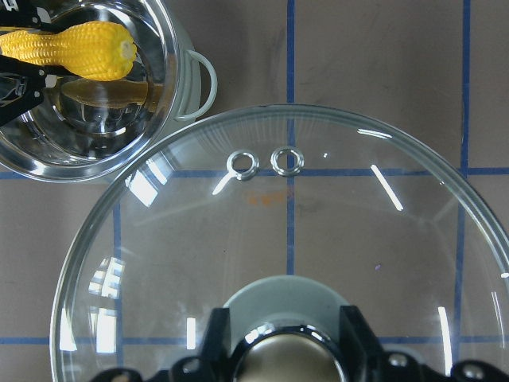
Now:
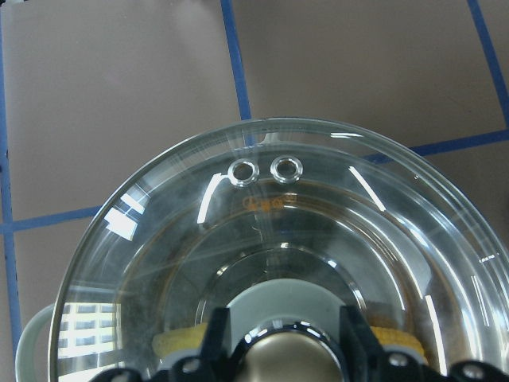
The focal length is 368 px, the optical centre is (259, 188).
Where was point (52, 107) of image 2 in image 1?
out of view
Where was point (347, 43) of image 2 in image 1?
out of view
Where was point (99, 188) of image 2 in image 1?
out of view
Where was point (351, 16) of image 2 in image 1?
out of view
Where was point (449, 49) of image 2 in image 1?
out of view
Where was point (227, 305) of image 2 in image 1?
moved
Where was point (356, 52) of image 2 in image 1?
out of view
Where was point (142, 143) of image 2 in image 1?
out of view
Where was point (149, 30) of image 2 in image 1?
out of view
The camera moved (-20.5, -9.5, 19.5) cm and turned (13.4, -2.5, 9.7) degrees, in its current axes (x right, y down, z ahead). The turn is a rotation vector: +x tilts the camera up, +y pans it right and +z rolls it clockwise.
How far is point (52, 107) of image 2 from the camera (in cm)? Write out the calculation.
Match in image 1: out of view, so can't triangulate
Depth ≈ 36.8 cm
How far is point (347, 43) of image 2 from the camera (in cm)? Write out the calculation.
Match in image 1: out of view, so can't triangulate
Depth ≈ 35.9 cm
